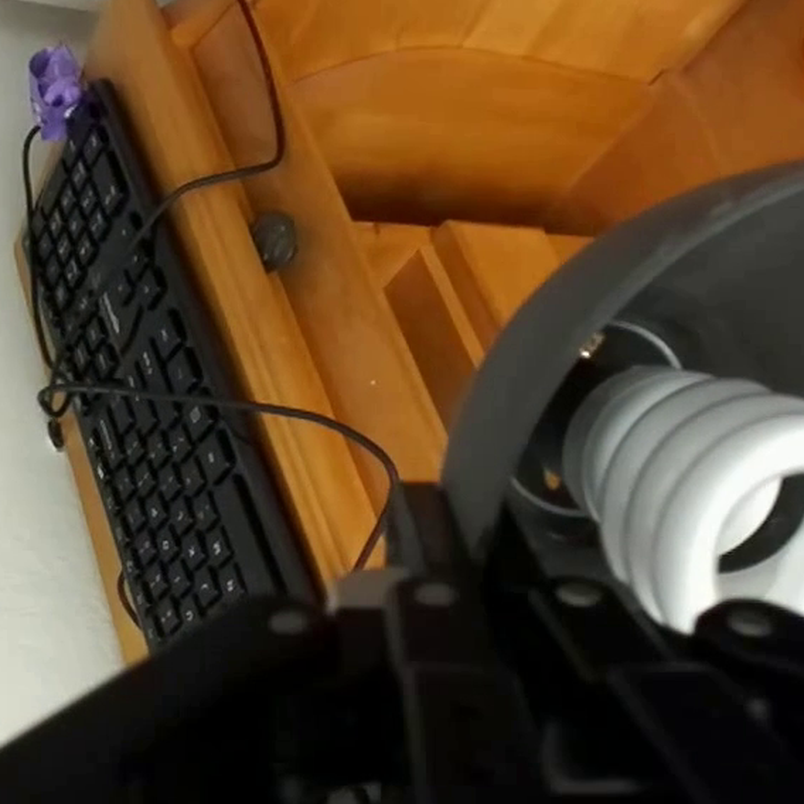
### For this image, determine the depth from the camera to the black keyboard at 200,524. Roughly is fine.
479 millimetres

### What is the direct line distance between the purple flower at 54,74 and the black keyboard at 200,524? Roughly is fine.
281 millimetres

